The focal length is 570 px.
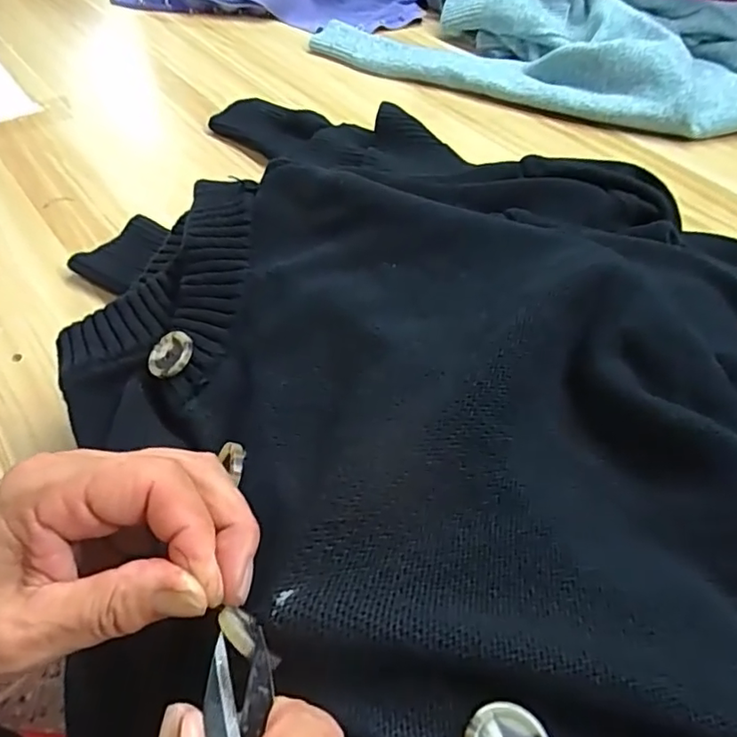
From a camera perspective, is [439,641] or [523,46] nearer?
[439,641]

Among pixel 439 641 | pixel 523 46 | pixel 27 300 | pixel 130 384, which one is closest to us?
pixel 439 641

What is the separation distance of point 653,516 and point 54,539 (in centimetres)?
22.3

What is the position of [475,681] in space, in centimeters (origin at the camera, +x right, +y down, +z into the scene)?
(3.4, 9.8, 18.4)

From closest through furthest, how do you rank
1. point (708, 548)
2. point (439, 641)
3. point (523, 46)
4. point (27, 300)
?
point (439, 641), point (708, 548), point (27, 300), point (523, 46)

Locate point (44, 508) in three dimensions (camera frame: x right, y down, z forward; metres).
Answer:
(-0.104, 0.045, 0.188)

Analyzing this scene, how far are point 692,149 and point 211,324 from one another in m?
0.609

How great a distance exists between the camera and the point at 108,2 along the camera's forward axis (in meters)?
0.813

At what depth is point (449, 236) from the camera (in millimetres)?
324

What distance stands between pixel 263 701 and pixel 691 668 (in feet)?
0.445

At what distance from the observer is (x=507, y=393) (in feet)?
0.793

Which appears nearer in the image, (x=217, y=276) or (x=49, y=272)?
(x=217, y=276)

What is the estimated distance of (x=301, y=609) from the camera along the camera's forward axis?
0.653 feet

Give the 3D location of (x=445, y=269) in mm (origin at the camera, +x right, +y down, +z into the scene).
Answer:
(43, -55, 311)

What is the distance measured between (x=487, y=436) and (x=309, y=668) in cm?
10.5

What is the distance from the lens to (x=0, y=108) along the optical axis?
1.984 ft

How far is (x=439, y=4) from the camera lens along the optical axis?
2.765 feet

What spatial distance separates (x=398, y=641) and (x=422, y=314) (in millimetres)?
153

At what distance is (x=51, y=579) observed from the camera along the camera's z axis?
7.65 inches

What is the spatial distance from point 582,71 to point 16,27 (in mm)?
742

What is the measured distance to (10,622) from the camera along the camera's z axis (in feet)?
0.602

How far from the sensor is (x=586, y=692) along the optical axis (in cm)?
17.9

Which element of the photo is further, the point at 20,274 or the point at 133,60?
the point at 133,60
